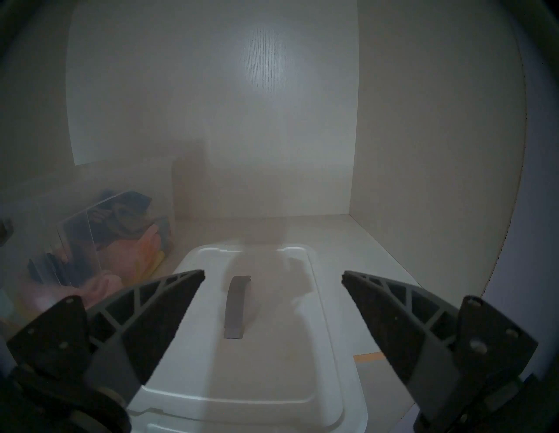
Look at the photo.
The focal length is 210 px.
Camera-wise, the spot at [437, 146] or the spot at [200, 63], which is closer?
The spot at [437, 146].
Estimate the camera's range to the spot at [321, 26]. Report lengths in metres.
0.525 m.
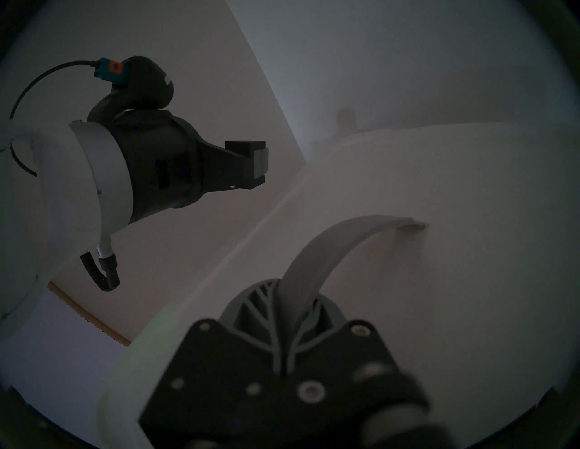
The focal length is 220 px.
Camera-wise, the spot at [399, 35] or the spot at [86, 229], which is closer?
The spot at [86, 229].
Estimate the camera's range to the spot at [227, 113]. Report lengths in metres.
0.391 m.
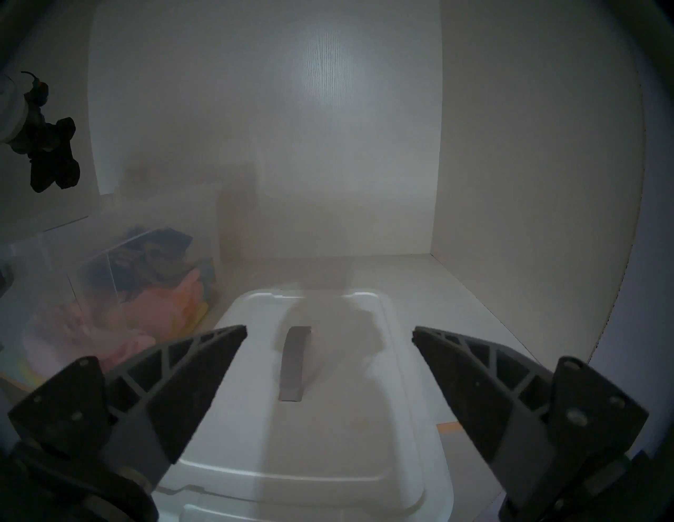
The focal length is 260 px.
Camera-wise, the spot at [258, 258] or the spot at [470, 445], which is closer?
The spot at [470, 445].
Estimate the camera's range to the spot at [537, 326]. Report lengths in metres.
0.331 m.
